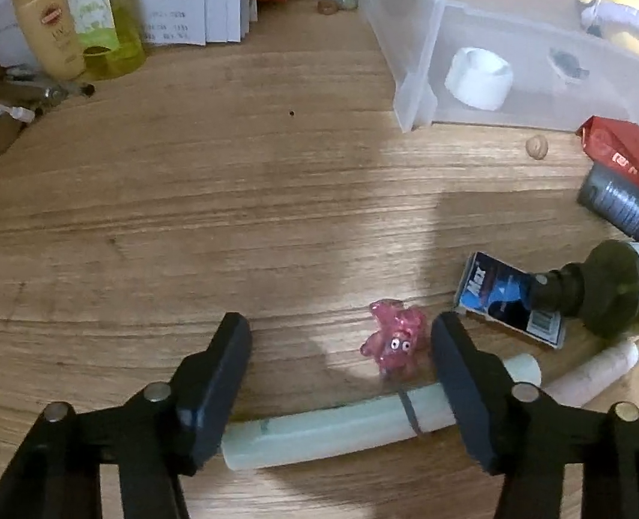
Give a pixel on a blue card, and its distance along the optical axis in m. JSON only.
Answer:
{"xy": [502, 294], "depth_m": 0.132}

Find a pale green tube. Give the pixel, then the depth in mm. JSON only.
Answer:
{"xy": [340, 424], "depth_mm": 101}

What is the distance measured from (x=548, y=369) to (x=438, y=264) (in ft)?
0.214

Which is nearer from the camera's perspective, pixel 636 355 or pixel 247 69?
pixel 636 355

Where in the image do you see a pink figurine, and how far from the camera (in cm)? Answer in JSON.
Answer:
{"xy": [396, 340], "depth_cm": 12.8}

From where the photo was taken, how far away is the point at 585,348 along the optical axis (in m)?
0.127

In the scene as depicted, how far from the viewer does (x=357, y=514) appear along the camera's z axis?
10.0 centimetres

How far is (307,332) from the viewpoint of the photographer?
13.2 centimetres

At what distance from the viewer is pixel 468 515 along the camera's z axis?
98 millimetres

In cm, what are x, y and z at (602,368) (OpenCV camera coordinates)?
(10.7, 4.5, 10.7)

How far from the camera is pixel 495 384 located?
0.077 meters

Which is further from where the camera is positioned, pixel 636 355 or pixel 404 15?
pixel 404 15

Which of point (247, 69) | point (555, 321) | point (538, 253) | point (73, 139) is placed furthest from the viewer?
point (247, 69)

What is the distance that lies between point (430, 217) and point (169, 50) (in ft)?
0.733

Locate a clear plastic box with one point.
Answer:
(406, 19)

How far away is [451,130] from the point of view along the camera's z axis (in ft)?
0.624

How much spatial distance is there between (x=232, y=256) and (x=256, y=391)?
55 millimetres

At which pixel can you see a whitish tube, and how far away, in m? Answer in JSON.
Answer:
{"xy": [592, 372], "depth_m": 0.107}

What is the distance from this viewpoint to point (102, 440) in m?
0.065

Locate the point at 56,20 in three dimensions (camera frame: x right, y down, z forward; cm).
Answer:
(-18.2, -15.3, 16.2)

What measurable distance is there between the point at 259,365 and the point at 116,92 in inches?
7.94

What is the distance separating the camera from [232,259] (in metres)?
0.146
